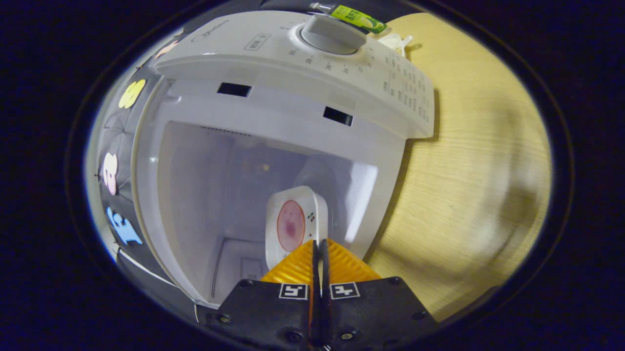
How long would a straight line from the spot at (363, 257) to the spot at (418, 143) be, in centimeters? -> Roughly 17.3 centimeters in a straight line.
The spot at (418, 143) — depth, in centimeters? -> Around 14.0 centimeters.
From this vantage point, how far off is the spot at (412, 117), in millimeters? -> It's 94 millimeters away.
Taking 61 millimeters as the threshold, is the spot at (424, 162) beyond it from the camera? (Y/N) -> Y
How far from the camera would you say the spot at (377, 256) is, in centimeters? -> I'd estimate 15.7 centimeters.
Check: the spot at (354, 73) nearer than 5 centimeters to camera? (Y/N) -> N
